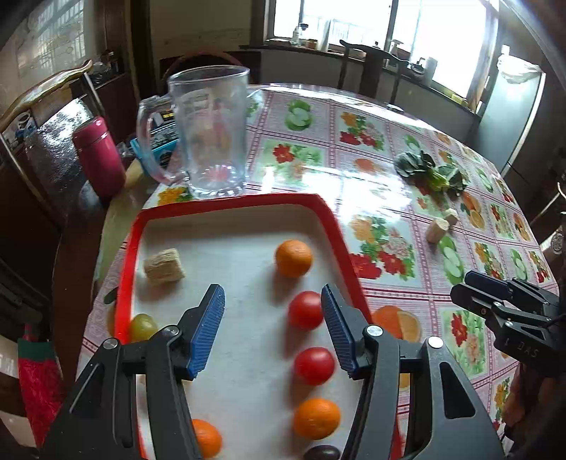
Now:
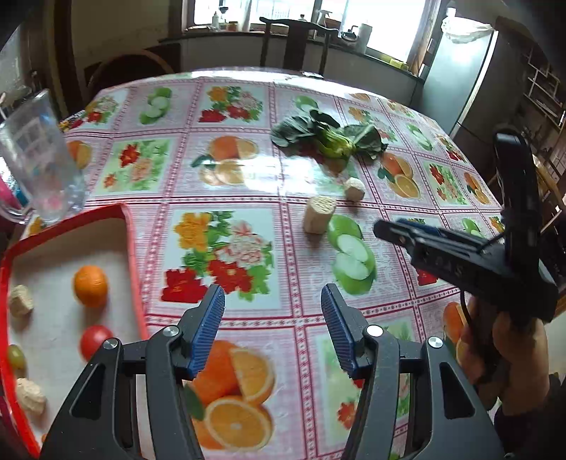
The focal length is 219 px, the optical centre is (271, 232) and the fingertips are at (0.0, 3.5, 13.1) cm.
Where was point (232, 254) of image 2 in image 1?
[391, 249]
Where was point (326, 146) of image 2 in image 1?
[432, 182]
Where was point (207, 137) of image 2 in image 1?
[350, 156]
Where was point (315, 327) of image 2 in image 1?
[438, 302]
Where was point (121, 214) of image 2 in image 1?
[317, 204]
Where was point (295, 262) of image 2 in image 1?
[425, 259]
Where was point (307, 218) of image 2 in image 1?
[431, 232]
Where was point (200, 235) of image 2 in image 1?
[368, 232]
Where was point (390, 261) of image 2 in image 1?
[470, 269]
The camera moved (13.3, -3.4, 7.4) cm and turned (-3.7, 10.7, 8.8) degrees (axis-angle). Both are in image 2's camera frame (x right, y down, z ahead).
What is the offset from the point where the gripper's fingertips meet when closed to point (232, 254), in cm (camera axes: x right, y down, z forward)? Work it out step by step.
Same point in image 1: (391, 249)
Lens distortion: too large to triangulate
Depth ≈ 18.7 cm
Right of the camera = (x − centre x) × depth / focal length = (232 − 271) × 18.7 / 219 = -3.3 cm
Down from the camera = (y − centre y) × depth / focal length = (254 − 232) × 18.7 / 219 = 1.9 cm
Offset = (right, down, depth) − fingertips = (-3.3, 1.9, 18.7) − (0.0, 3.5, 13.1) = (-3.3, -1.6, 5.6) cm
Between the fingers? no
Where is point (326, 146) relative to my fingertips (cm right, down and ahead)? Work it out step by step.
Same point in image 1: (432, 182)
Lens distortion: too large to triangulate
Depth ≈ 27.1 cm
Right of the camera ≈ 7.3 cm
Down from the camera ≈ -11.5 cm
Offset = (right, down, depth) − fingertips = (7.3, -11.5, 27.1) − (0.0, 3.5, 13.1) = (7.3, -15.0, 14.0) cm
Between the fingers? no
